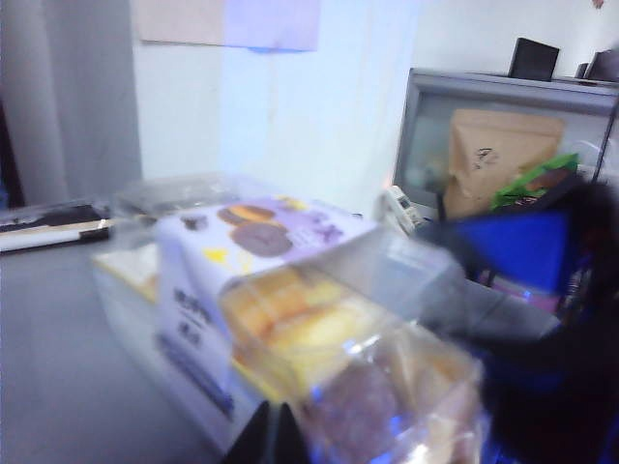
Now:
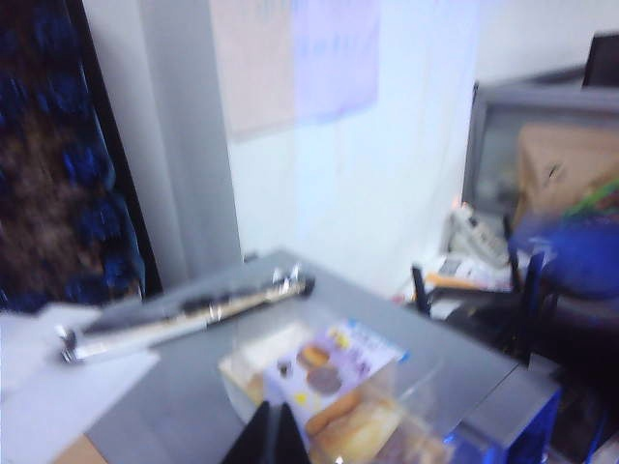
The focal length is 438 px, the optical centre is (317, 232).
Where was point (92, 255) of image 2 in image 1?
out of view
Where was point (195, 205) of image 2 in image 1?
[87, 135]
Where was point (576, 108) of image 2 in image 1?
[507, 96]
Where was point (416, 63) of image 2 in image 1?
[360, 14]
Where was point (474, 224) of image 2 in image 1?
[404, 206]
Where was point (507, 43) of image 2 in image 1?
[439, 36]
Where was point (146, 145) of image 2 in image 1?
[26, 53]
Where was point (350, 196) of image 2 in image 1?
[281, 151]
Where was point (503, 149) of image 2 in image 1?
[433, 136]
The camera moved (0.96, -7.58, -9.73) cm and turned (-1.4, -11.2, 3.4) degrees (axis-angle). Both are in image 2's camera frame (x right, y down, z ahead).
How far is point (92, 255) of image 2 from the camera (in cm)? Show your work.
Same point in image 1: out of view, so can't triangulate
Depth by eye ≈ 52.3 cm
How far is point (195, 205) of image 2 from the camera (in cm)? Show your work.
Same point in image 1: (87, 135)
Lens distortion: small
Corrected for the turn = (87, 135) rotated by (1.4, 11.2, -3.4) degrees = (181, 142)
Shift in y = 142 - 205 = -63 px
Pixels from centre = 142 - 232 = -90 px
Depth = (focal length * move down - pixels from centre * move ahead) / shift = (438 * (-7.58) - (-90) * (-9.73)) / (-63) = (-3320.04 - 875.7) / (-63) = -4195.74 / (-63) = 66.6 cm
